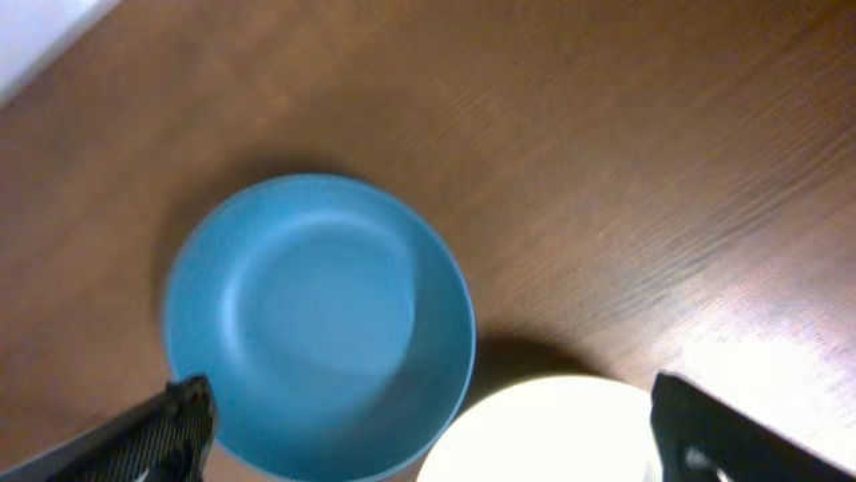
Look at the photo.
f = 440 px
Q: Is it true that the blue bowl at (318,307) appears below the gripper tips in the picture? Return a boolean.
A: False.
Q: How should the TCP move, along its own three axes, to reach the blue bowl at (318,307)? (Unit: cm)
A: Left 7.9 cm; down 10.8 cm; forward 19.9 cm.
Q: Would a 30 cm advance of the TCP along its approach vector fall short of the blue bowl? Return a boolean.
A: False
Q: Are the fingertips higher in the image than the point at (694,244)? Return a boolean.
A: False.
